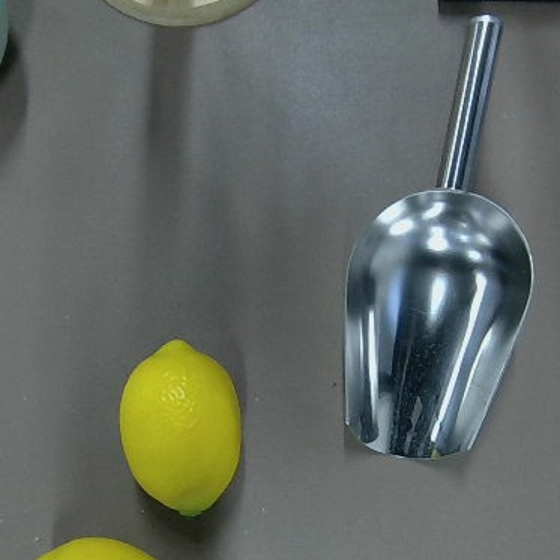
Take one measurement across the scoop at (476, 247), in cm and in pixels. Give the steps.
Actual span ≈ 8.4 cm
Edges: (378, 215), (532, 266)
Span in the image = √((532 - 378)² + (266 - 215)²) = 162 px
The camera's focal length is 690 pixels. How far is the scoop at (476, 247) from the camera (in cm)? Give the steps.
Depth = focal length · actual span / span in the image = 690 · 8.4 / 162 = 35.8 cm
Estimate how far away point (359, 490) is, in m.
0.398
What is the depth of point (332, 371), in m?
0.407
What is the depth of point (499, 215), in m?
0.362
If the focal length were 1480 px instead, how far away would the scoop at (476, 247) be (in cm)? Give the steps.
Depth = focal length · actual span / span in the image = 1480 · 8.4 / 162 = 76.7 cm
